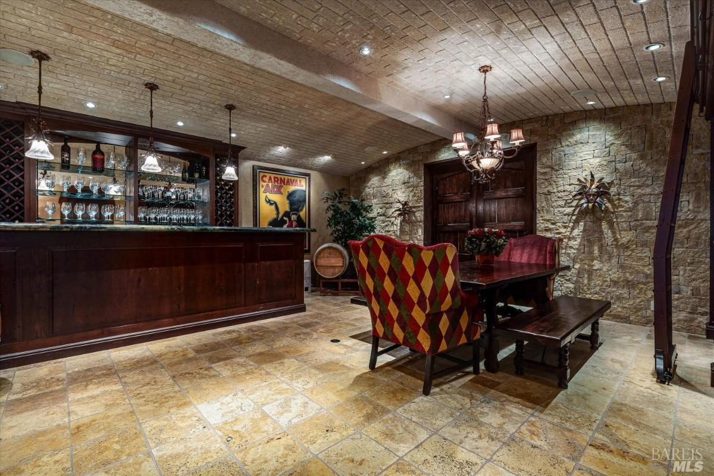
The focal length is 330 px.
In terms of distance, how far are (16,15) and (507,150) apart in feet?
19.2

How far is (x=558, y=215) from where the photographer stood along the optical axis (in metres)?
4.85

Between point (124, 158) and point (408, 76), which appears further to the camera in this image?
point (124, 158)

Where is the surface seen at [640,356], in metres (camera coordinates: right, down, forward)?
(2.54, 1.06, 3.00)

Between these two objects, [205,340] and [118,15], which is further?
[205,340]

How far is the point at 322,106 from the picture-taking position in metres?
4.81

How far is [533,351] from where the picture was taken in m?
3.09

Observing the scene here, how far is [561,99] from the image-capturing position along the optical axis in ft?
14.0

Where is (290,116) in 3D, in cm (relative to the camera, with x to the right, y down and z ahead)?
(-100, -183, 503)

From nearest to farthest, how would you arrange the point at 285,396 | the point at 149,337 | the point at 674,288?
the point at 285,396
the point at 149,337
the point at 674,288

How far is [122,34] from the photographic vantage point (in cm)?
301

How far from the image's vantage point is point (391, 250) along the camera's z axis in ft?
7.12

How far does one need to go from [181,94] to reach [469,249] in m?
3.89

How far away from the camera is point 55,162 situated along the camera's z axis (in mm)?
4137

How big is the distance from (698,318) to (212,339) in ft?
17.8

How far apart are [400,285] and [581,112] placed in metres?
4.23

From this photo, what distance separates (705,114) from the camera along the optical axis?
3188 millimetres

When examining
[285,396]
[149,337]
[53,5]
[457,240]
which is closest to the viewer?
[285,396]

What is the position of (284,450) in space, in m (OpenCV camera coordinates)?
(-0.36, 1.05, 1.66)

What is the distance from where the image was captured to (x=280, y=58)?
9.94ft

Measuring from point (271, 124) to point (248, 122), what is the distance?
0.34m

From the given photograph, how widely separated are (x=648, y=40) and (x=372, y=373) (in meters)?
3.62

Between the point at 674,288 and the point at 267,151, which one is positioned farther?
the point at 267,151
